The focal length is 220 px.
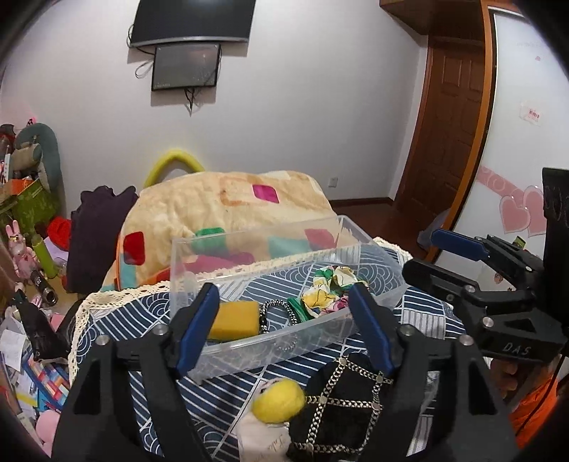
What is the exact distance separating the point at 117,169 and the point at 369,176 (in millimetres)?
2147

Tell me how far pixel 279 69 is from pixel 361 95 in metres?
0.735

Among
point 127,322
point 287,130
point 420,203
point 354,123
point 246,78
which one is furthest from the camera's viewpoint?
point 420,203

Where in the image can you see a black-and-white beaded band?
(281, 313)

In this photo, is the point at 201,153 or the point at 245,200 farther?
the point at 201,153

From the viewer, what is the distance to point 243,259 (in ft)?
0.996

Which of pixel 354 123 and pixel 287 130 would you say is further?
pixel 354 123

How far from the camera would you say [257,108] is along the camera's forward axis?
126.6 centimetres

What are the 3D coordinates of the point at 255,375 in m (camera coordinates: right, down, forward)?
(-0.031, 0.150, 0.188)

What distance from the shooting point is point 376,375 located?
0.171 meters

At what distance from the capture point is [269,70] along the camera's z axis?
113.8 centimetres

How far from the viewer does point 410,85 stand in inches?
60.93

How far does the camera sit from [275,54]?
1.080 metres

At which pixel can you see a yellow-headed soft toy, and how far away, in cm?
(277, 400), 13.5 cm

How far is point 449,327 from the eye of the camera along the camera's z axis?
0.219m

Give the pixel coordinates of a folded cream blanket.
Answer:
[228, 213]

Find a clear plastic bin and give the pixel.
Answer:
(249, 352)

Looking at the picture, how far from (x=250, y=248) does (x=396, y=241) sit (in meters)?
1.691

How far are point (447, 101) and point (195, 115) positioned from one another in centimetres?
210.0

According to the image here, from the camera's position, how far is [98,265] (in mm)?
426

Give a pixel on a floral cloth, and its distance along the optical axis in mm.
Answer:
[331, 291], 242 mm

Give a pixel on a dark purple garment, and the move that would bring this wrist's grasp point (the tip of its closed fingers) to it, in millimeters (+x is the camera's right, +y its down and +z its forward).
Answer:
(96, 235), offset (-535, -20, 320)

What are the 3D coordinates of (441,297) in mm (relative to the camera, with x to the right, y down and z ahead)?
(91, 39, 99)
